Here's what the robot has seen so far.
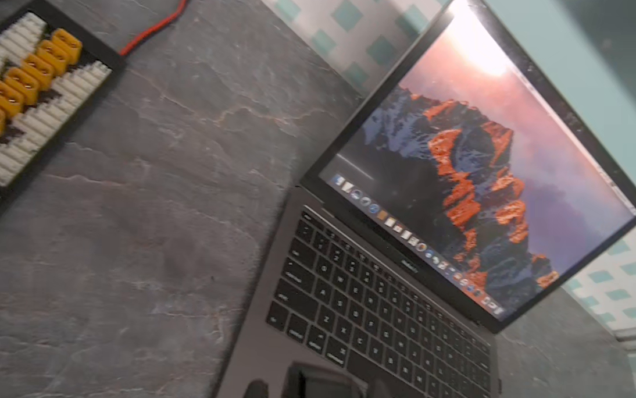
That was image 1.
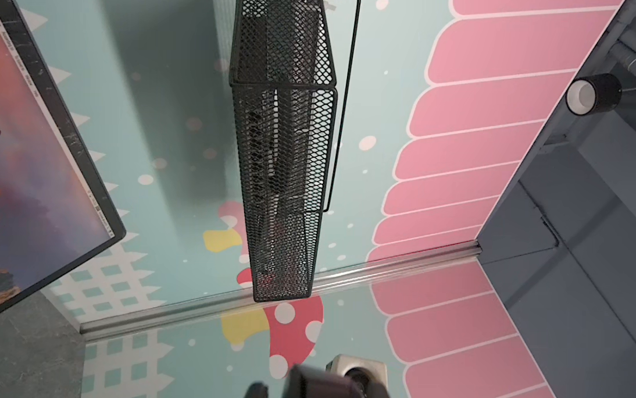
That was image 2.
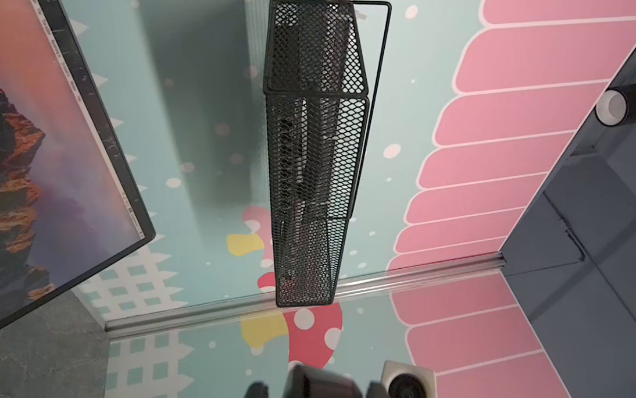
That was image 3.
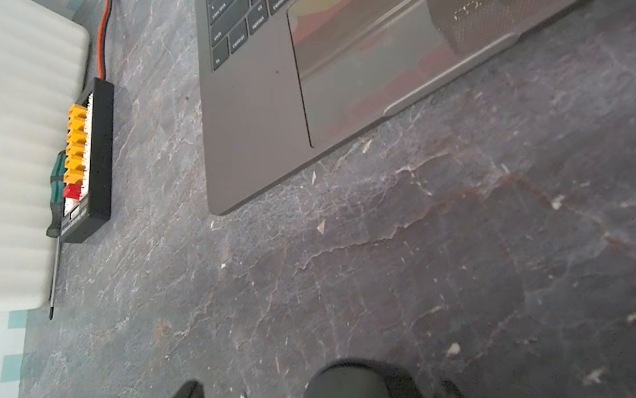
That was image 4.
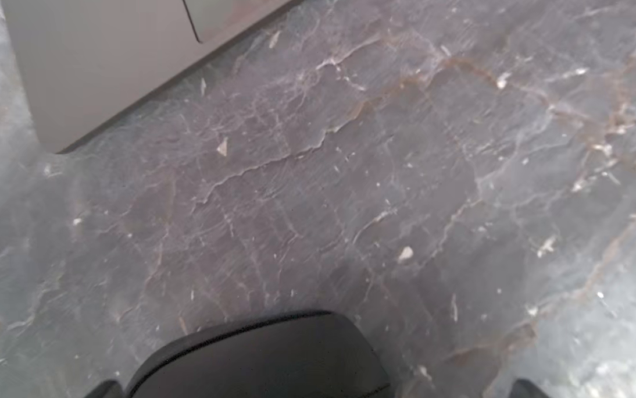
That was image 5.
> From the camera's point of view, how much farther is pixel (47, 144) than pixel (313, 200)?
1.1 in
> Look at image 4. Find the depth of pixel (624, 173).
4.5 in
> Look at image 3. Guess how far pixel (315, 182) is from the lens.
15.1 in
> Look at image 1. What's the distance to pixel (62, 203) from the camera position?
9.4 in
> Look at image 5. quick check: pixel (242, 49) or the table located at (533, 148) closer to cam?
the table located at (533, 148)
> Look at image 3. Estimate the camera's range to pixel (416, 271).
39.3 in
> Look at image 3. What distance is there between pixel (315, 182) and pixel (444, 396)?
25.6 in
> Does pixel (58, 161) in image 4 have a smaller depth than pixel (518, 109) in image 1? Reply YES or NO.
NO
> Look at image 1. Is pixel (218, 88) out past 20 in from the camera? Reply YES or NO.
NO
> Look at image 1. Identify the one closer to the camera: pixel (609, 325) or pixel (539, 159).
pixel (539, 159)
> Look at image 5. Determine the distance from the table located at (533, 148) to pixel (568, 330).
1.9 in
